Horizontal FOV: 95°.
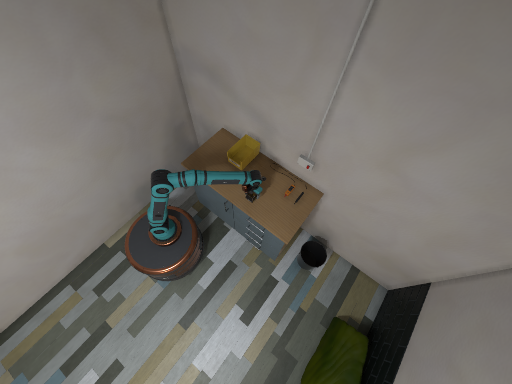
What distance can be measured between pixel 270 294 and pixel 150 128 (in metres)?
1.823

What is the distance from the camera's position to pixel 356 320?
210.6cm

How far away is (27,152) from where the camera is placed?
1.347 m

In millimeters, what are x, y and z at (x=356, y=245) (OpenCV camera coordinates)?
(875, 466, 2031)

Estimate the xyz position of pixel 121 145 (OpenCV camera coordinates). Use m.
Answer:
(-1.059, -0.366, 1.837)

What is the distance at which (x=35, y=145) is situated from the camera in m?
1.359

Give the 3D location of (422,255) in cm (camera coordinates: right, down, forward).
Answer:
(112.6, 42.9, 157.8)

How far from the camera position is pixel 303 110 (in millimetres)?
1350

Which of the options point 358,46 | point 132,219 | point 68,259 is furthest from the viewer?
point 132,219

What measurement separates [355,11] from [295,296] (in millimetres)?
2103

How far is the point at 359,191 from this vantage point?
5.017ft

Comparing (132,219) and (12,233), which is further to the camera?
(132,219)

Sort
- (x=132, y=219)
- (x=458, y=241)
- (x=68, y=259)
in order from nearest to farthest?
(x=458, y=241) < (x=68, y=259) < (x=132, y=219)

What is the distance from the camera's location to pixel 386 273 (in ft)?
6.700

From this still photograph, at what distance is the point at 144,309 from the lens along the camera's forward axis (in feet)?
6.790

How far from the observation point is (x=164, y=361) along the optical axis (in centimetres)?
190.2

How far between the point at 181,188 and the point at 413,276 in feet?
7.684

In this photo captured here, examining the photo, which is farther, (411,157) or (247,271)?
(247,271)

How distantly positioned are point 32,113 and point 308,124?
1.529m

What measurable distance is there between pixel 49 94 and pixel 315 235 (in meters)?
2.298

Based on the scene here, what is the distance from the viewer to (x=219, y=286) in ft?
7.175

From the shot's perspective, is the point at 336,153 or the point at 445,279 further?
the point at 445,279

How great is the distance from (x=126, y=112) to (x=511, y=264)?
2.502m
